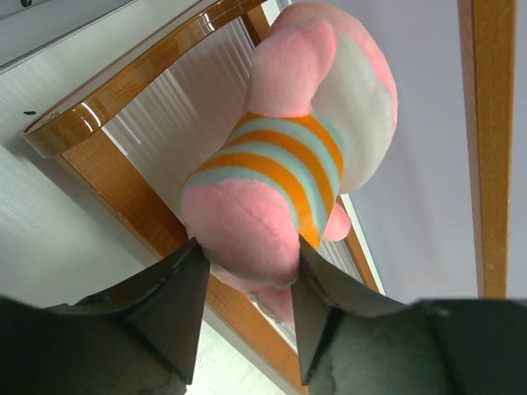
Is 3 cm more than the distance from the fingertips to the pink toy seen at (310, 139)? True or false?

False

